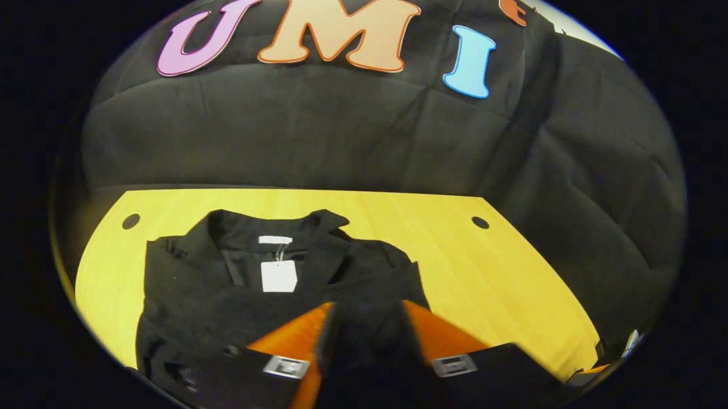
[INFO] depth to the white tag at [278, 276]: 0.256 m
[INFO] point [187, 186] camera distance: 0.436 m
[INFO] depth to the yellow wooden table at [496, 285]: 0.281 m
[INFO] camera-to-black collared garment at [207, 285] distance: 0.190 m
